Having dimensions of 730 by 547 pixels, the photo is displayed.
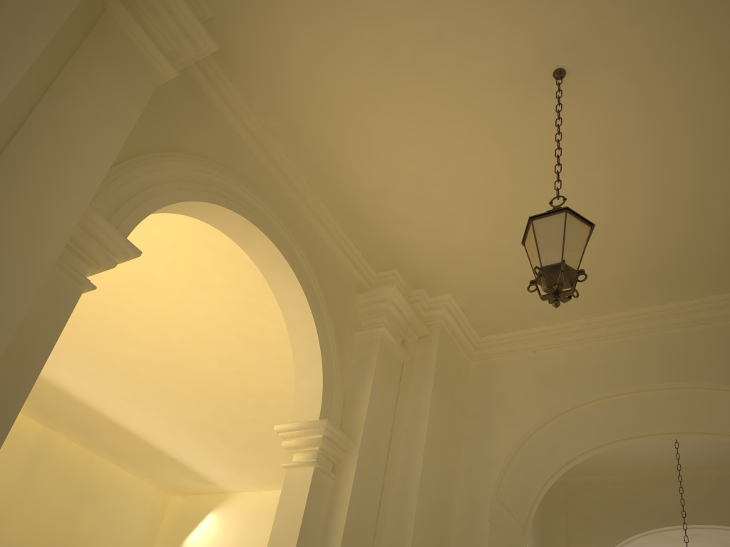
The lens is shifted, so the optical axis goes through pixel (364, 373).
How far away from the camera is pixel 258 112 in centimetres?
616

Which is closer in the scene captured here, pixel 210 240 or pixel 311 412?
pixel 311 412

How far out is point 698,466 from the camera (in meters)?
10.6

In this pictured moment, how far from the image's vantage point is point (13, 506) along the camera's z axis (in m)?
13.7

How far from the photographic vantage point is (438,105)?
5762mm

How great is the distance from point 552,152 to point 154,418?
996cm

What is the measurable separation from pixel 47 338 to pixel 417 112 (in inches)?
151

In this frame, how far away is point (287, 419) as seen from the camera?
39.6 ft

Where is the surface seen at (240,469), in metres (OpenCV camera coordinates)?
(-2.94, 2.29, 14.78)

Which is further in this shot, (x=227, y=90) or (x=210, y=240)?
(x=210, y=240)

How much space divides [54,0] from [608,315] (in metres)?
6.52

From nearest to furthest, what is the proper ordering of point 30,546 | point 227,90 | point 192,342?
point 227,90, point 192,342, point 30,546

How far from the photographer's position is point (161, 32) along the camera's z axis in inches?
194

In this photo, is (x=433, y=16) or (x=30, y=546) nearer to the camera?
(x=433, y=16)

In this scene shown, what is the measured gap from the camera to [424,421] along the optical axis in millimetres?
7324

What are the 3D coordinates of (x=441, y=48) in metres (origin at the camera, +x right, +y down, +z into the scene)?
(0.65, -2.76, 5.31)

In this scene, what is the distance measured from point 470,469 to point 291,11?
5.34m

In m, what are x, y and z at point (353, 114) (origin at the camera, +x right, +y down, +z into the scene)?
(-0.11, -2.49, 5.99)

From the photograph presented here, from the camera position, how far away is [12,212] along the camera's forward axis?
12.0ft

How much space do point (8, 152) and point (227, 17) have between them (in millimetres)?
2627

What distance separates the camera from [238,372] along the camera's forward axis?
1083 centimetres

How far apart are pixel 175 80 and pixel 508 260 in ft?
13.1

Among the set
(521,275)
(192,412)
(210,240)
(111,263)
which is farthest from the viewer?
(192,412)
